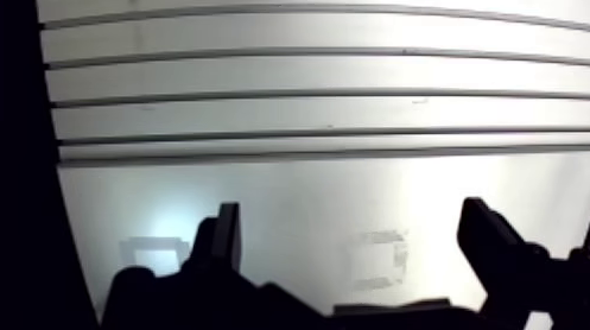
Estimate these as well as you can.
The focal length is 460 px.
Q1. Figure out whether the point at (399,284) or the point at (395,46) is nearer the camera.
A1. point at (395,46)

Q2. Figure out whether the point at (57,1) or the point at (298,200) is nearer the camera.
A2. point at (57,1)

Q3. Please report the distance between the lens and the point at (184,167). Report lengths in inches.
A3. 21.2

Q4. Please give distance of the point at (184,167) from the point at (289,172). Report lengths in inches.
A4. 5.0

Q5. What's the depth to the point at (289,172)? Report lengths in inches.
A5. 22.0

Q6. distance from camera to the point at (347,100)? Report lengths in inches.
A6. 21.1

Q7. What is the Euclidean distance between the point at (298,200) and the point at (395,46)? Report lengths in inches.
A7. 8.8

